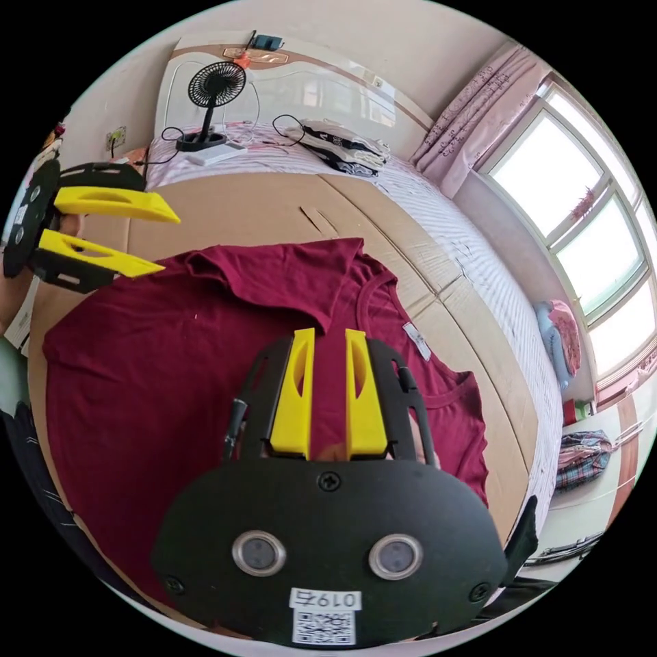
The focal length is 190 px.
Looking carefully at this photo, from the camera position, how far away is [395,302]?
13.76 inches

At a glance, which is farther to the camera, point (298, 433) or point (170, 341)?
point (170, 341)

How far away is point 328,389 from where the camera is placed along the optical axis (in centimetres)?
22.4

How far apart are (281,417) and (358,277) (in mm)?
307

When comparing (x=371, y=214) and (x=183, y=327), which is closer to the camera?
(x=183, y=327)

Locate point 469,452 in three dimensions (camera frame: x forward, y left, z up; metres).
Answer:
(0.252, -0.255, -0.214)

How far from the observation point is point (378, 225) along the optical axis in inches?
19.20

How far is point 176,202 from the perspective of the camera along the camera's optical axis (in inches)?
10.55

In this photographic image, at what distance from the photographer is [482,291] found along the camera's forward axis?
687mm

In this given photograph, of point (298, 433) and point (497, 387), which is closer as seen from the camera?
point (298, 433)

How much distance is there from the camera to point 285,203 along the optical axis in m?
0.380

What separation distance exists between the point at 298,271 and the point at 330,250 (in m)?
0.082

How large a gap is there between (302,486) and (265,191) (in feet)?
1.754

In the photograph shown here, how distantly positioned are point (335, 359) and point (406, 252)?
39.5cm

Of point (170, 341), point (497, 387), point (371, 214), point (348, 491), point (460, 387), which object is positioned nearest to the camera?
point (348, 491)

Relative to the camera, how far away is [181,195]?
0.281 meters

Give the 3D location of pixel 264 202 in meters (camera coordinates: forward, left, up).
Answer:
(0.357, 0.143, 0.292)

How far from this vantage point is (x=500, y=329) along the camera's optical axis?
540mm

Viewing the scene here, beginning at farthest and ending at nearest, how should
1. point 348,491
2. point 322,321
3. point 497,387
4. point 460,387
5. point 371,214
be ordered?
1. point 371,214
2. point 497,387
3. point 460,387
4. point 322,321
5. point 348,491

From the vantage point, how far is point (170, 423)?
141 millimetres

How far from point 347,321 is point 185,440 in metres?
0.250

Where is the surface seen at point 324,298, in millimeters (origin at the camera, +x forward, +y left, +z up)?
(278, 6, 52)

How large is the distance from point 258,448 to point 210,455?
15.1 cm
